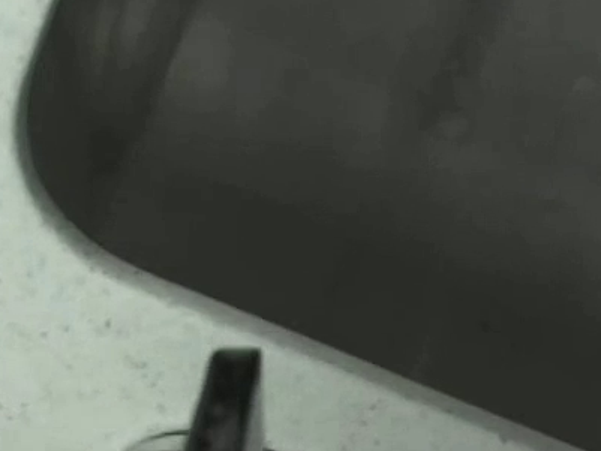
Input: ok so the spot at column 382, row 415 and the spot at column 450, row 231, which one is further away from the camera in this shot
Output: the spot at column 450, row 231
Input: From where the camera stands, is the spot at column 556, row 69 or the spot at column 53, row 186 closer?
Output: the spot at column 53, row 186
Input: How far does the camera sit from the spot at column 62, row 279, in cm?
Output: 29.6 cm
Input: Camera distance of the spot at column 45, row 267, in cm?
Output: 29.5 cm
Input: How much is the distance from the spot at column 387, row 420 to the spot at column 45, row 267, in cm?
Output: 10.3 cm
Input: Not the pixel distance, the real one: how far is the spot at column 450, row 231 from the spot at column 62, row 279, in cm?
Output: 20.1 cm
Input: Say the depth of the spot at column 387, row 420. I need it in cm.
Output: 30.9 cm
